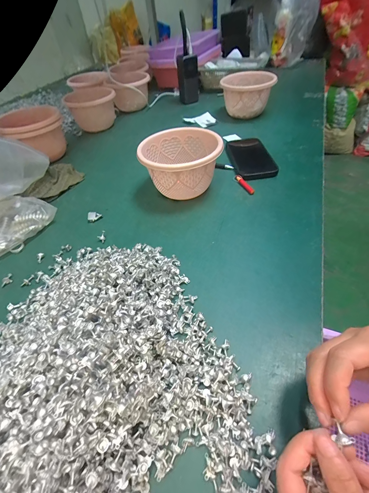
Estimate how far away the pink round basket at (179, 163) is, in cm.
44.3
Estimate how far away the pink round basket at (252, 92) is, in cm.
67.3
